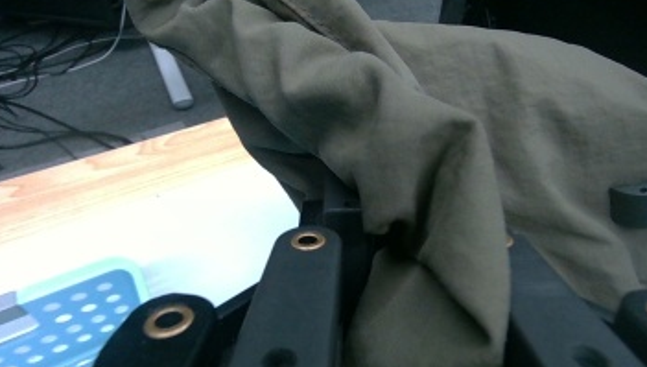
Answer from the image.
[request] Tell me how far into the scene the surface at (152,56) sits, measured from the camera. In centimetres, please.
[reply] Close to 164.8 centimetres.
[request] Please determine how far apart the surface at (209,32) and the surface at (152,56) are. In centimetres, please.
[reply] Straight line: 173.3 centimetres.
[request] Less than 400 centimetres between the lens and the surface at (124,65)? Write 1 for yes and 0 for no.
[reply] 1
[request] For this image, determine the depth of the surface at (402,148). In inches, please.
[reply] About 3.2 inches.
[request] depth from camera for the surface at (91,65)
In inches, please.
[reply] Estimated at 62.5 inches.
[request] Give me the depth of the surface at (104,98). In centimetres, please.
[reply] I'd say 147.5 centimetres.
